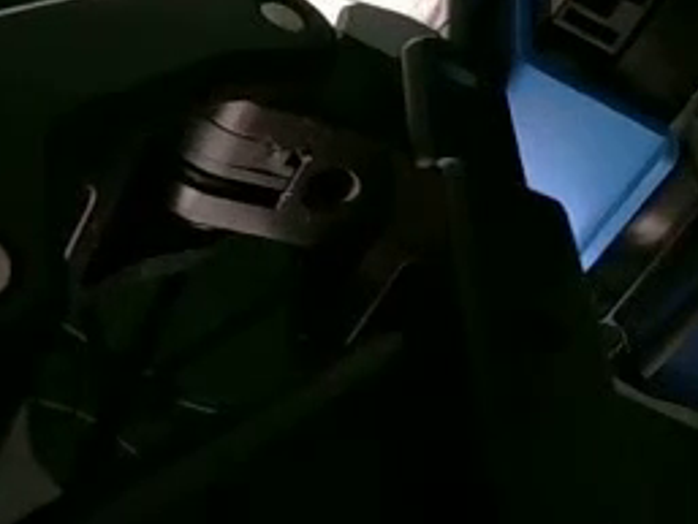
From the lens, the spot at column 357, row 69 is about 12 centimeters away.
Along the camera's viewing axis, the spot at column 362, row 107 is 11 centimeters out.
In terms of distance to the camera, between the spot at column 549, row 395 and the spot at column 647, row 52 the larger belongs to the spot at column 647, row 52.
